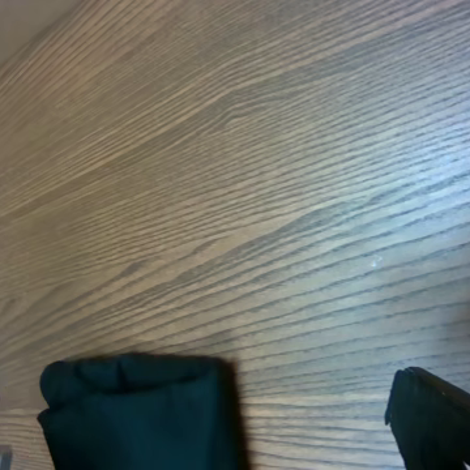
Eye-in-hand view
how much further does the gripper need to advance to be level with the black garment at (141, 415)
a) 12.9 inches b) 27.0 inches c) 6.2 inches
c
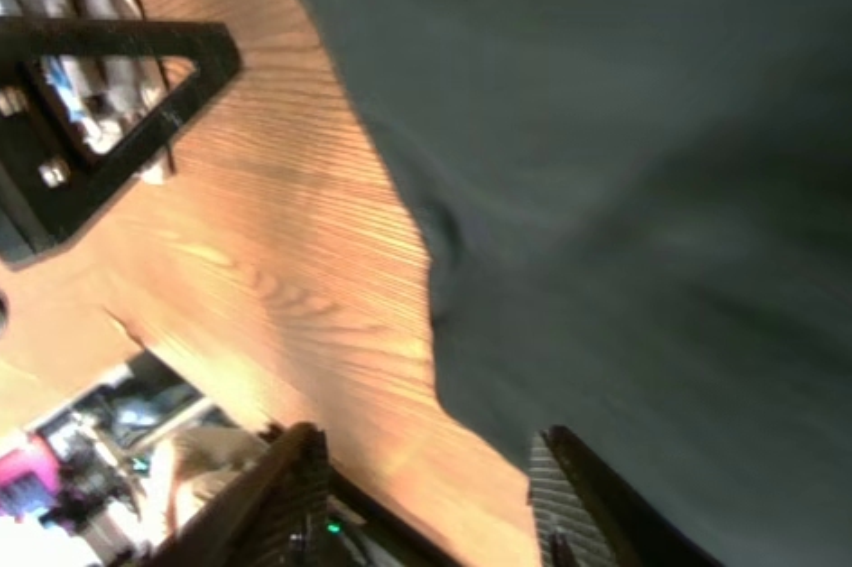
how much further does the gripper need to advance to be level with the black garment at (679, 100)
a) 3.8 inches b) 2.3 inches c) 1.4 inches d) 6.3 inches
a
